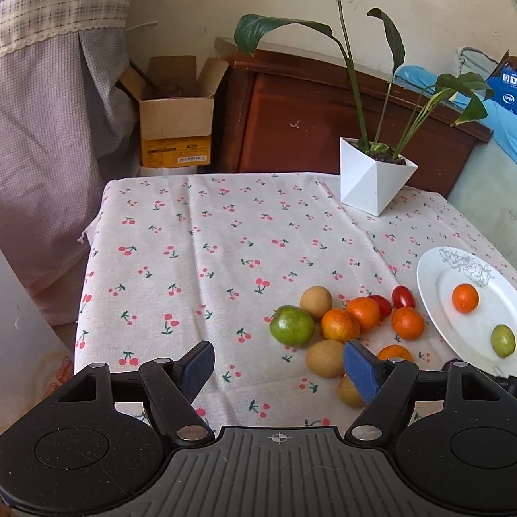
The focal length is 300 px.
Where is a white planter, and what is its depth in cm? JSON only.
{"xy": [371, 183], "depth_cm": 35.8}
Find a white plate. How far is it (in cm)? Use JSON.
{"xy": [444, 268], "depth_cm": 32.4}
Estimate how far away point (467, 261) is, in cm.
34.3
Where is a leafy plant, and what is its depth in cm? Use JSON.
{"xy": [251, 27], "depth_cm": 20.0}
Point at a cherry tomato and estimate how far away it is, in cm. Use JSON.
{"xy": [384, 306], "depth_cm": 25.3}
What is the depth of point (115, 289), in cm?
21.2
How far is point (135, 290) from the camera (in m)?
0.218
